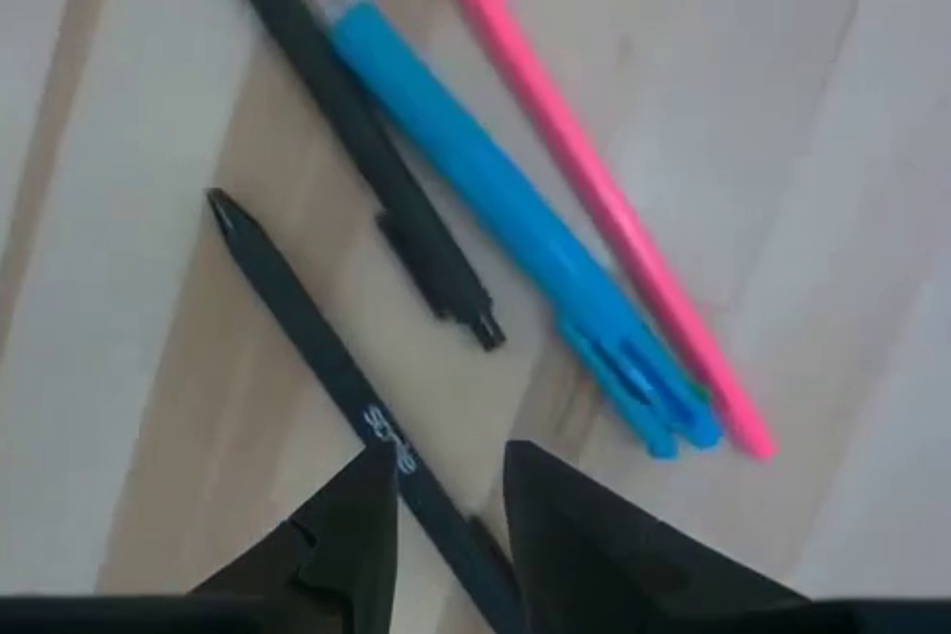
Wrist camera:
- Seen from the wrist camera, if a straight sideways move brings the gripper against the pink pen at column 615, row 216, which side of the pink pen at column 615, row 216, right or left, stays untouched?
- Right
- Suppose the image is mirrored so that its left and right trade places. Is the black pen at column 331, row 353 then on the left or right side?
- Right
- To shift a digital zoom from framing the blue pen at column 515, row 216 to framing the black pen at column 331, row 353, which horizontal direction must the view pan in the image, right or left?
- Left
